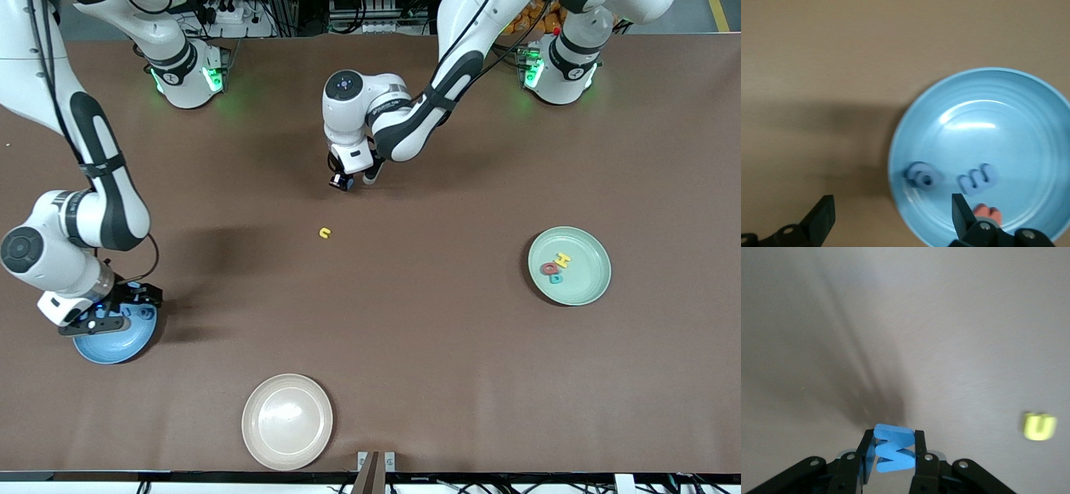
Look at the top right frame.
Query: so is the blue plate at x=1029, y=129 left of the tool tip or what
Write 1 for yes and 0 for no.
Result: 0
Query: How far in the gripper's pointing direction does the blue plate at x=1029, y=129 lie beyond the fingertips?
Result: About 5.2 cm, forward only.
